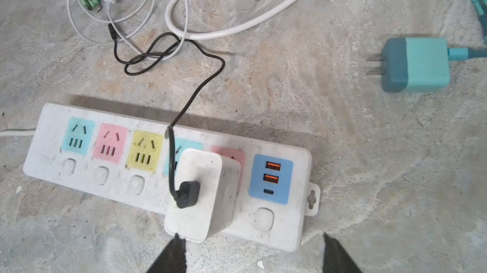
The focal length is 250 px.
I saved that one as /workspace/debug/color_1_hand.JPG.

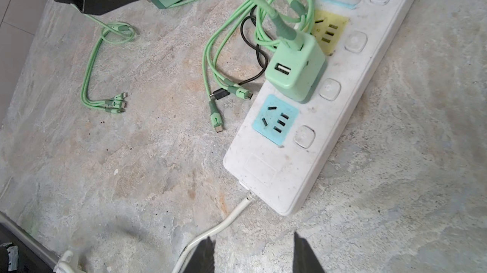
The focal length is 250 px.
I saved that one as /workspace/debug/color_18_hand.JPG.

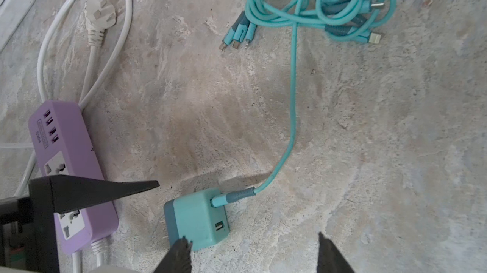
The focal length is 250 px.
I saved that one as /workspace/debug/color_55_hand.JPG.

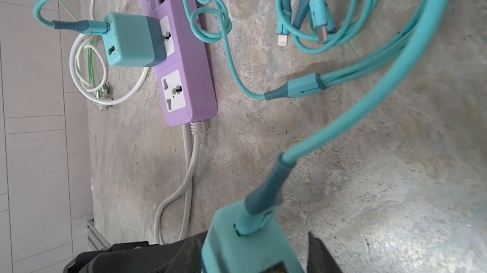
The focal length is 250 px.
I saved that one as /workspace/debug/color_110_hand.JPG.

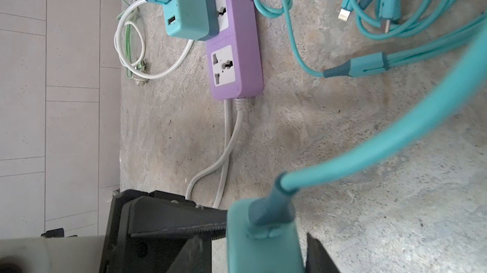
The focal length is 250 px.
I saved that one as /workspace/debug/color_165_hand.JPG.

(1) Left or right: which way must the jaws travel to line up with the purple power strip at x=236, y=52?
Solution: Left
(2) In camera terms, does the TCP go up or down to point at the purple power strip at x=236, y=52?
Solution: Up
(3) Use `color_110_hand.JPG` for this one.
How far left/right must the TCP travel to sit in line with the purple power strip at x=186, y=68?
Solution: Left: 5.9 centimetres
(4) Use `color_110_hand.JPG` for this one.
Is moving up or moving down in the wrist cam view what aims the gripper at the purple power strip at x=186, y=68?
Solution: Up
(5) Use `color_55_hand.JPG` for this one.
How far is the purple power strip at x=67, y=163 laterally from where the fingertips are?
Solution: Left: 19.5 centimetres
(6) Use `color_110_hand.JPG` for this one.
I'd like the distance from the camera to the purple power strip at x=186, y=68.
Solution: About 23.8 centimetres
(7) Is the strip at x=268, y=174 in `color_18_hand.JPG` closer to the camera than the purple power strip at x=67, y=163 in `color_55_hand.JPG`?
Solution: Yes
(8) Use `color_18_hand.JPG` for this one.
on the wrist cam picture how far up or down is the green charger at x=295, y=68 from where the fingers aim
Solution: Up: 3.0 centimetres
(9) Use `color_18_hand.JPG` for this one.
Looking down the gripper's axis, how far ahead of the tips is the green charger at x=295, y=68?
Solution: About 11.0 centimetres
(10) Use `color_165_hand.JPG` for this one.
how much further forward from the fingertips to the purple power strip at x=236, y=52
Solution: About 17.8 centimetres
